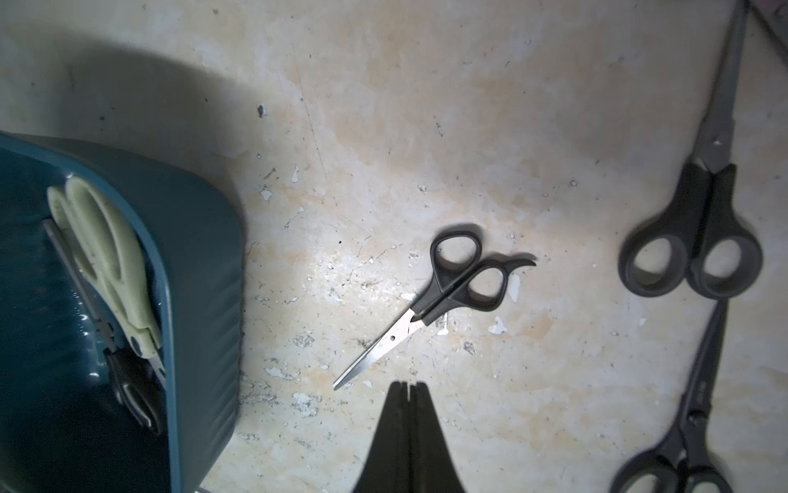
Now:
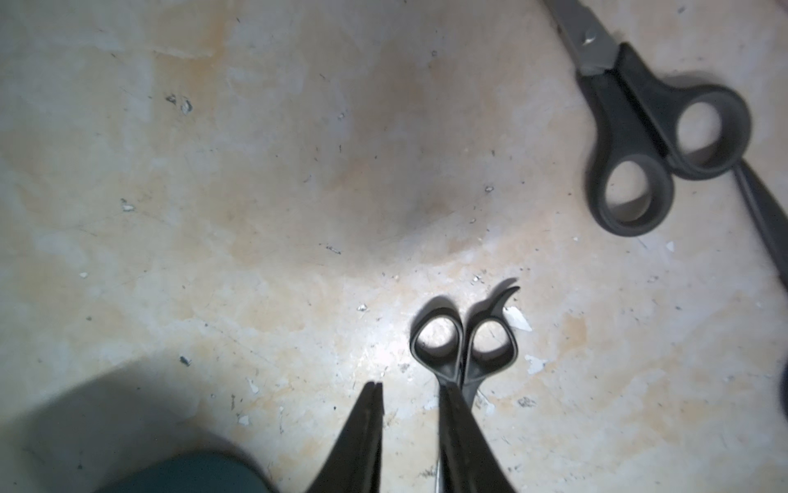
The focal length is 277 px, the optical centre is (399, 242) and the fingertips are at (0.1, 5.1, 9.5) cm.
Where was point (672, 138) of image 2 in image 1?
[706, 250]
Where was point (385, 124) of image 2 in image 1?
[550, 76]
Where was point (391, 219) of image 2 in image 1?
[495, 145]
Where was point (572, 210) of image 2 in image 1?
[608, 245]
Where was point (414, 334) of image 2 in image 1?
[441, 238]
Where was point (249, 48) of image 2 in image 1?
out of view
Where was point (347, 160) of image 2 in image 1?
[504, 75]
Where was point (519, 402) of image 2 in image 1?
[465, 344]
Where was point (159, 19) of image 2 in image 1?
out of view
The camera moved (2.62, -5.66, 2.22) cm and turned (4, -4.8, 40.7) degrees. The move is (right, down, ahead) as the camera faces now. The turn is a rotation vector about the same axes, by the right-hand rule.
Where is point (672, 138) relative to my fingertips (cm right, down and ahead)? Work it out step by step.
In image 1: (706, 250)
Lens distortion: small
Corrected for the turn = (706, 250) rotated by (-4, 4.8, -40.7) degrees = (683, 44)
Disparity in y = 44 - 138 = -94 px
Pixels from centre = 44 - 242 = -198 px
Depth = (focal length * move down - pixels from centre * move ahead) / disparity = (277 * (-5.66) - (-198) * 2.22) / (-94) = (-1567.82 - (-439.56)) / (-94) = -1128.26 / (-94) = 12.0 cm
Right of the camera ≈ 11.9 cm
Down from the camera ≈ -4.2 cm
Offset = (right, down, depth) - fingertips = (11.9, -4.2, 12.0) - (0.1, 5.1, 9.5) = (11.8, -9.3, 2.5) cm
Between the fingers? no
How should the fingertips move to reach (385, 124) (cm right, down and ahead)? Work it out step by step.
In image 1: (550, 76)
Lens distortion: small
Corrected for the turn = (550, 76) rotated by (-4, 4.8, -40.7) degrees = (433, 32)
Disparity in y = 32 - 124 = -92 px
Pixels from centre = 32 - 242 = -210 px
Depth = (focal length * move down - pixels from centre * move ahead) / disparity = (277 * (-5.66) - (-210) * 2.22) / (-92) = (-1567.82 - (-466.2)) / (-92) = -1101.62 / (-92) = 12.0 cm
Right of the camera ≈ -0.6 cm
Down from the camera ≈ -4.8 cm
Offset = (right, down, depth) - fingertips = (-0.6, -4.8, 12.0) - (0.1, 5.1, 9.5) = (-0.7, -9.9, 2.5) cm
Between the fingers? no
